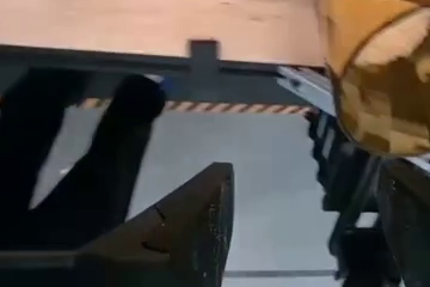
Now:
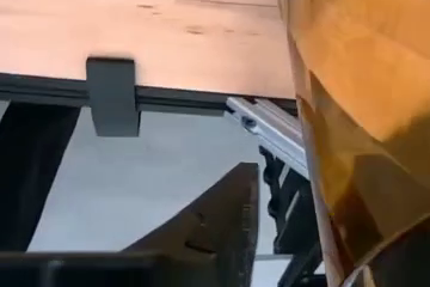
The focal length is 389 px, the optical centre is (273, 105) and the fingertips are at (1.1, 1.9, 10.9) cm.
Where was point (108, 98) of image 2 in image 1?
[202, 69]
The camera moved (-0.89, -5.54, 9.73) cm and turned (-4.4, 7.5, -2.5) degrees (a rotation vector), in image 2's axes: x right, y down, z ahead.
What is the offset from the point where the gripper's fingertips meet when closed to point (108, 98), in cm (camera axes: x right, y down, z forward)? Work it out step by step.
Same point in image 1: (202, 69)
Lens distortion: small
Corrected for the turn = (202, 69) rotated by (4.4, -7.5, 2.5) degrees = (149, 32)
Parallax in y = 32 - 98 = -66 px
Pixels from centre = 32 - 105 = -73 px
Depth = (focal length * move down - pixels from centre * move ahead) / parallax = (389 * (-5.54) - (-73) * 9.73) / (-66) = (-2155.06 - (-710.29)) / (-66) = -1444.77 / (-66) = 21.9 cm
Right of the camera = (x - centre x) * depth / focal length = (108 - 273) * 21.9 / 389 = -9.3 cm
Down from the camera = (y - centre y) * depth / focal length = (98 - 105) * 21.9 / 389 = -0.4 cm
Offset = (right, down, depth) - fingertips = (-9.3, -0.4, 21.9) - (1.1, 1.9, 10.9) = (-10.4, -2.3, 11.0) cm
Would the fingertips close on that exact spot? no
